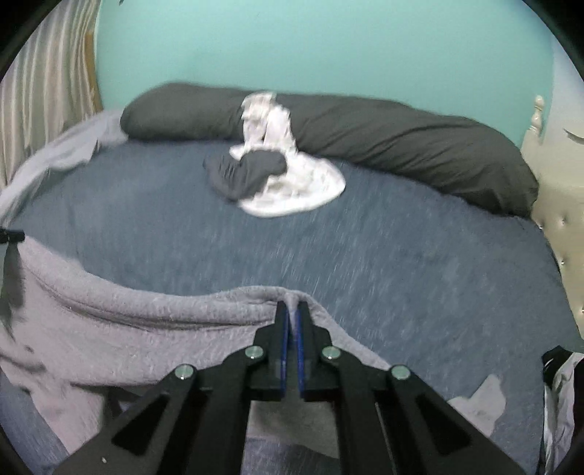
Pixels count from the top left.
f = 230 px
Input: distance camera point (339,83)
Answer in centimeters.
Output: Roughly 69.4 centimeters.
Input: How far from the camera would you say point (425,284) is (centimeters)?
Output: Looks like 33.6 centimeters.
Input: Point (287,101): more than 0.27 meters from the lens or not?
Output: yes
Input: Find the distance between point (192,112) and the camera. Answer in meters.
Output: 0.670 meters or so.
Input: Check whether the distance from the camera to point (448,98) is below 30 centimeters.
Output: no
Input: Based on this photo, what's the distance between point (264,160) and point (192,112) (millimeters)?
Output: About 463 millimeters apart.
